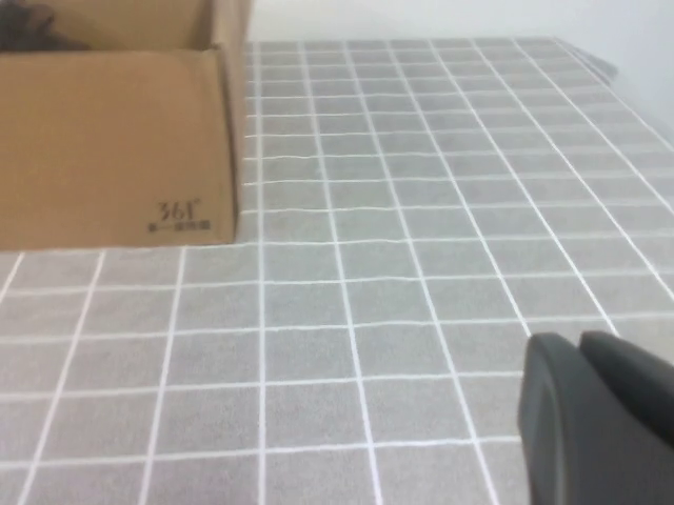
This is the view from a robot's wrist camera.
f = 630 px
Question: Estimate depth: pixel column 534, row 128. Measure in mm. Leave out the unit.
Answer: 550

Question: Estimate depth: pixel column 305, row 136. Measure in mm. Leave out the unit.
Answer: 527

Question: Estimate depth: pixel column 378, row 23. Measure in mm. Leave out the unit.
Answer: 716

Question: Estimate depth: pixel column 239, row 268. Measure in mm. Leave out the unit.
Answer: 384

